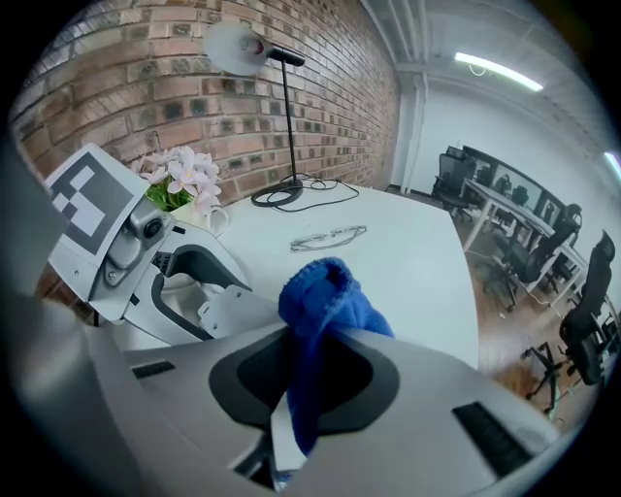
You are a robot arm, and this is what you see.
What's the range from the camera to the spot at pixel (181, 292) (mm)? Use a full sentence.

The distance from the camera to the spot at pixel (181, 292) is 164 mm.

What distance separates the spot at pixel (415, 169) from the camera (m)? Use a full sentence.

The depth of the spot at pixel (415, 169) is 2.434 m.

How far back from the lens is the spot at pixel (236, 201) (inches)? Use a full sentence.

The camera sees the spot at pixel (236, 201) at a depth of 17.2 in.

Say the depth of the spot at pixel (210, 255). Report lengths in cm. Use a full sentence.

Measured from the camera, the spot at pixel (210, 255) is 13.4 cm away.

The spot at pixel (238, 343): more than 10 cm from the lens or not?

no

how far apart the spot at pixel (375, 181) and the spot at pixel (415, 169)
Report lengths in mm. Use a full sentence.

The direct distance between the spot at pixel (375, 181) and the spot at pixel (415, 169) works out to 1646 mm.

